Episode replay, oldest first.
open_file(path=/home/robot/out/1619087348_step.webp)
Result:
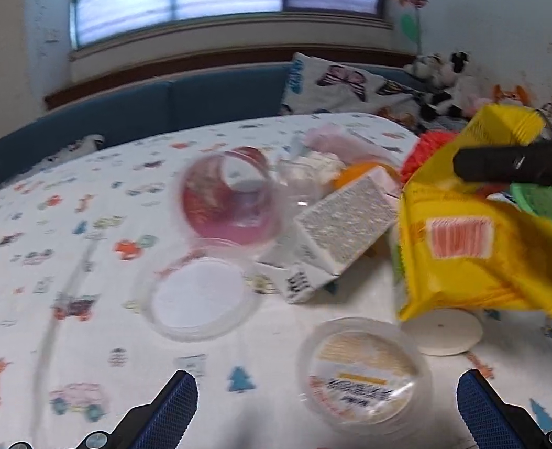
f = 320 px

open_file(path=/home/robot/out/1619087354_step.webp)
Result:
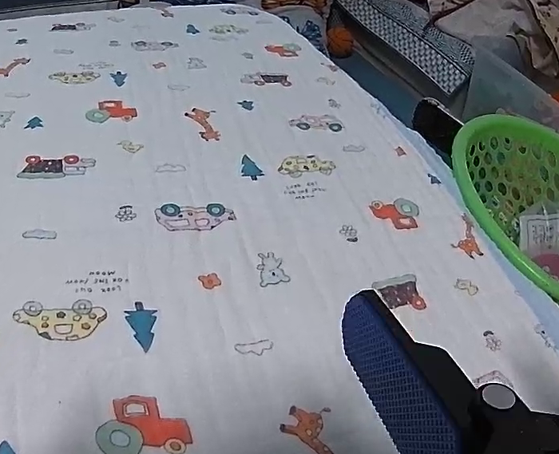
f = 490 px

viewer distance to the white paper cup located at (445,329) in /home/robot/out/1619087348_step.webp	191mm.
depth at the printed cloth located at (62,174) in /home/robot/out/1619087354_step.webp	330mm.
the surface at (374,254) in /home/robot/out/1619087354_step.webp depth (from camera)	336mm.
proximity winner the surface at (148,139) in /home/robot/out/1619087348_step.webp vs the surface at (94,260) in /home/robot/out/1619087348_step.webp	The surface at (94,260) in /home/robot/out/1619087348_step.webp.
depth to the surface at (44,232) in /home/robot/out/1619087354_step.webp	288mm.
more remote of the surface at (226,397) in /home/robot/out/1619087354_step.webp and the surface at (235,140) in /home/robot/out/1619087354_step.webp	The surface at (235,140) in /home/robot/out/1619087354_step.webp.
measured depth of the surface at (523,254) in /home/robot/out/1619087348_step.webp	117mm.
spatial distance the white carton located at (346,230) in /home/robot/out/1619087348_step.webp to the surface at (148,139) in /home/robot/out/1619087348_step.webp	527mm.
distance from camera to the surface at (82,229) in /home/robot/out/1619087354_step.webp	296mm.
